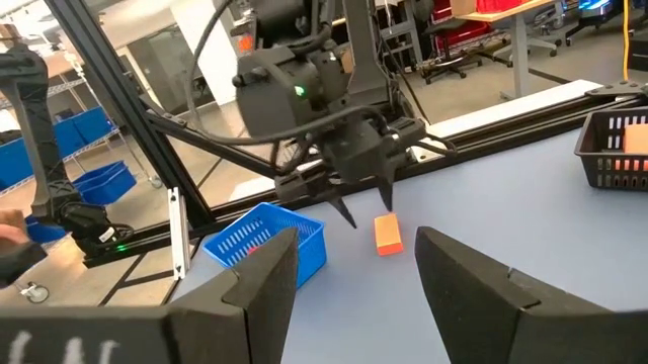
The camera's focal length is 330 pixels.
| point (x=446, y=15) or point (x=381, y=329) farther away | Point (x=446, y=15). |
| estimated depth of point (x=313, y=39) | 292 millimetres. |
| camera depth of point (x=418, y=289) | 332 millimetres. |
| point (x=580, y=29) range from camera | 3176 millimetres. |
